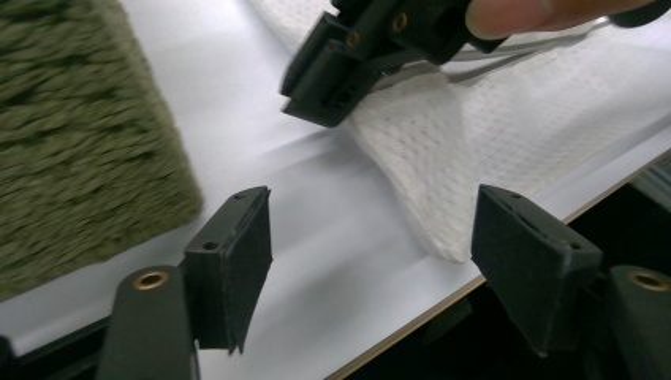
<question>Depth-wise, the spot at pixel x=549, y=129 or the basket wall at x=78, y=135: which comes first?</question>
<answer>The basket wall at x=78, y=135.</answer>
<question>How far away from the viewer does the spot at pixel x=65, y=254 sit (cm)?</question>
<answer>Roughly 12.1 cm.</answer>
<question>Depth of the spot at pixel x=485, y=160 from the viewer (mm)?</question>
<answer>Roughly 175 mm.</answer>
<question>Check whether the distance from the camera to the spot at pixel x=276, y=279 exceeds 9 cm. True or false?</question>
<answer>True.</answer>
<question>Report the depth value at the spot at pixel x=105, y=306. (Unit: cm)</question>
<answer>Roughly 12.5 cm.</answer>
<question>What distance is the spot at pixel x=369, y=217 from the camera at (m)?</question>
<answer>Roughly 0.154 m.</answer>
